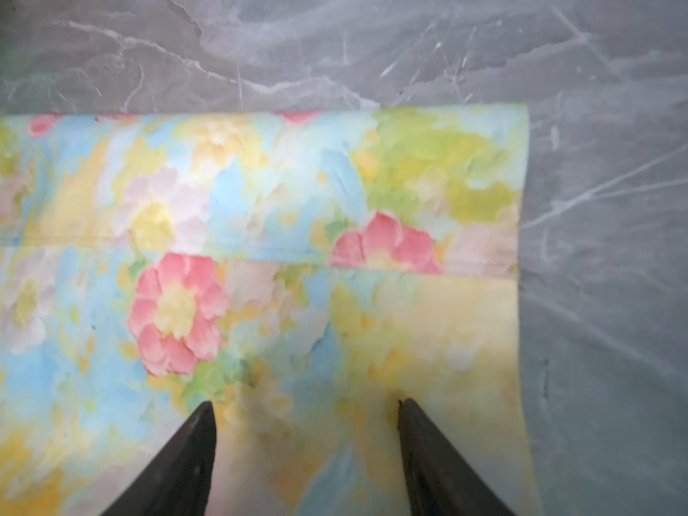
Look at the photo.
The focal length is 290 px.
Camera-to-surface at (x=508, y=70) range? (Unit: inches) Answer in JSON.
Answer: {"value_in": 5.9}
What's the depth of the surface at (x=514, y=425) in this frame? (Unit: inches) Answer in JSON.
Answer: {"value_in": 4.3}
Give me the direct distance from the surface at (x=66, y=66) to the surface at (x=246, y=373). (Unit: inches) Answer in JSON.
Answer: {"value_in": 11.6}
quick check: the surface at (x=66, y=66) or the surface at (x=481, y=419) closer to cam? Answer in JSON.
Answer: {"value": "surface at (x=481, y=419)"}
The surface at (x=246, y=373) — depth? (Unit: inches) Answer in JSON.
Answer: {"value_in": 4.5}
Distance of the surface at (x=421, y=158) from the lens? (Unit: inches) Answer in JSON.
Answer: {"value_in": 4.8}
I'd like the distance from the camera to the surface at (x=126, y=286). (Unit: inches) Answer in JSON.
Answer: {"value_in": 4.7}
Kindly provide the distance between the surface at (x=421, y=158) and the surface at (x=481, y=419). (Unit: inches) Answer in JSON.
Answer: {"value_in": 3.6}
